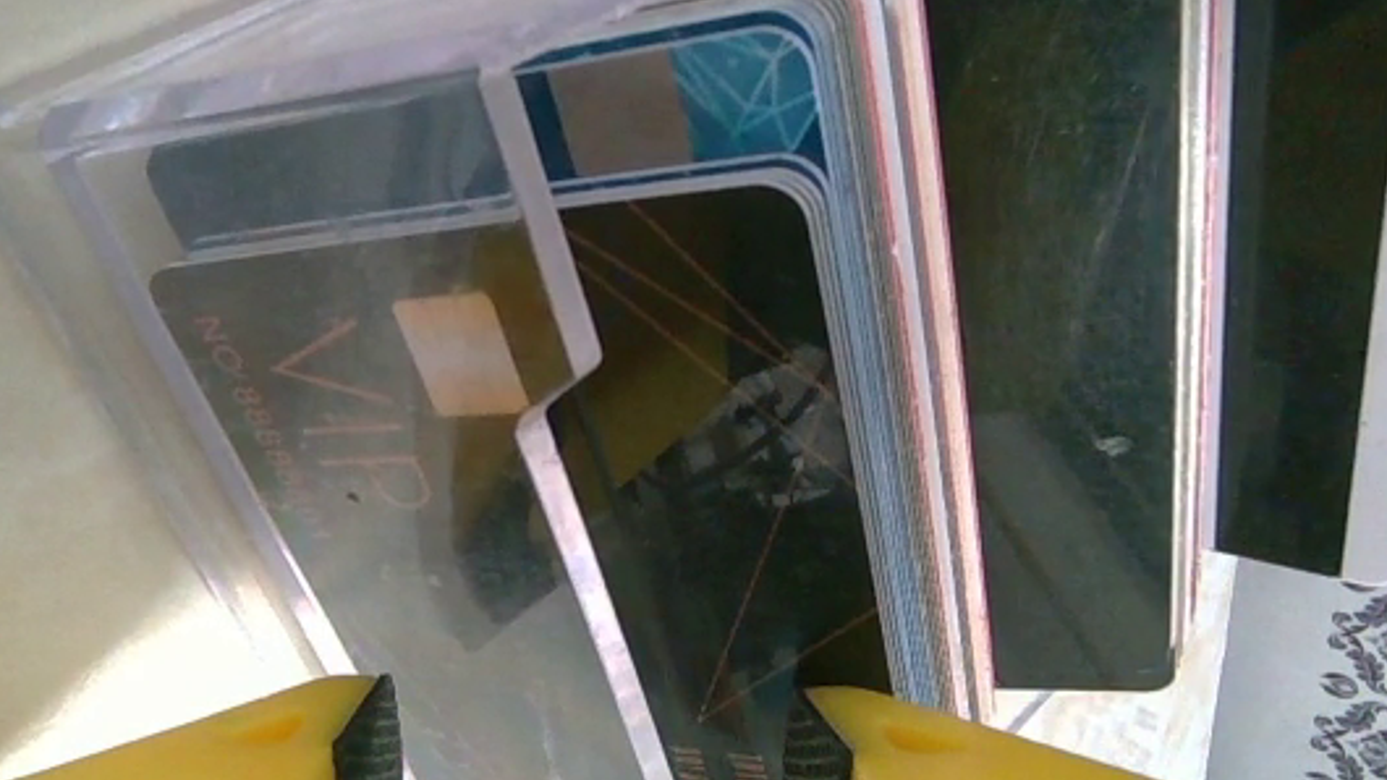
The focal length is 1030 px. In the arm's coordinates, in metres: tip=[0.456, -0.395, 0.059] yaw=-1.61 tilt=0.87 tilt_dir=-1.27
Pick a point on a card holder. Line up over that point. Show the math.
Card holder: pixel (294, 218)
Where the gripper would land: (596, 730)
Offset right in the image ≈ -0.021 m
Offset up in the image ≈ 0.046 m
Image right, in the arm's axes = (cos(yaw), sin(yaw)) = (cos(-1.61), sin(-1.61)) = (-0.039, -0.999)
Image up, in the arm's axes = (-sin(yaw), cos(yaw)) = (0.999, -0.039)
Move = offset right × image right + offset up × image up = -0.021 × (-0.039, -0.999) + 0.046 × (0.999, -0.039) = (0.047, 0.019) m
New position = tip + move = (0.456, -0.395) + (0.047, 0.019) = (0.503, -0.376) m
Length of the move = √(0.047² + 0.019²) = 0.051 m
Lined up before the move (within 0.02 m)? 0.051 ≥ 0.02, so no
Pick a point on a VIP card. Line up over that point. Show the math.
VIP card: pixel (331, 464)
Where the gripper would land: (596, 730)
Offset right in the image ≈ -0.015 m
Offset up in the image ≈ 0.024 m
Image right, in the arm's axes = (cos(yaw), sin(yaw)) = (cos(-1.61), sin(-1.61)) = (-0.039, -0.999)
Image up, in the arm's axes = (-sin(yaw), cos(yaw)) = (0.999, -0.039)
Move = offset right × image right + offset up × image up = -0.015 × (-0.039, -0.999) + 0.024 × (0.999, -0.039) = (0.025, 0.014) m
New position = tip + move = (0.456, -0.395) + (0.025, 0.014) = (0.481, -0.381) m
Length of the move = √(0.025² + 0.014²) = 0.029 m
Lined up before the move (within 0.02 m)? 0.029 ≥ 0.02, so no
